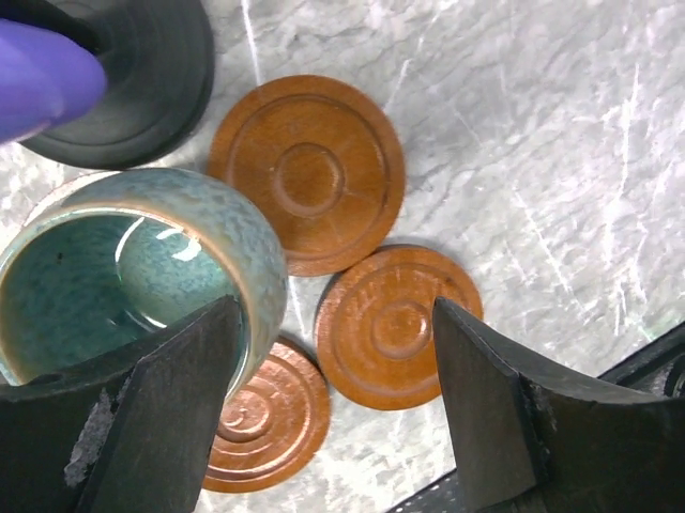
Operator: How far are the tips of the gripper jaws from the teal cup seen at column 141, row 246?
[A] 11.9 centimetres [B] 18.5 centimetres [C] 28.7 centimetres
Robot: A
